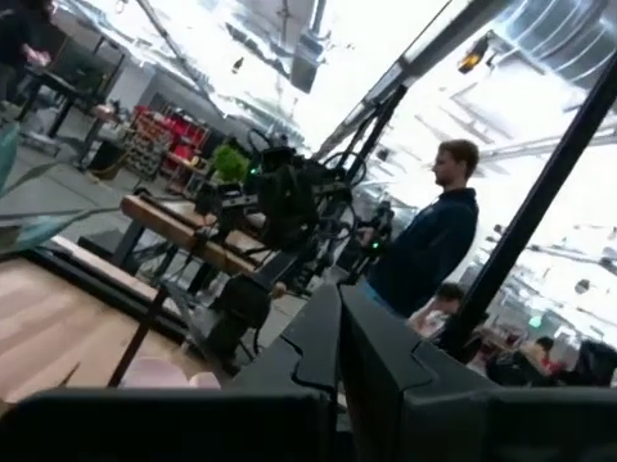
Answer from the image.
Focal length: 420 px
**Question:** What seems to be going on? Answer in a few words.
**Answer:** Operating or testing robot arms

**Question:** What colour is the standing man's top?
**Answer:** The standing man's top is dark blue.

**Question:** how far is it the person at (432, 243) to pixel (130, 112)
Answer in m. Digits only.
**Answer:** 4.20

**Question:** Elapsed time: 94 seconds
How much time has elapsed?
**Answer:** 94 seconds have elapsed.

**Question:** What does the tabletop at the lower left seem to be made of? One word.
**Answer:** Wood

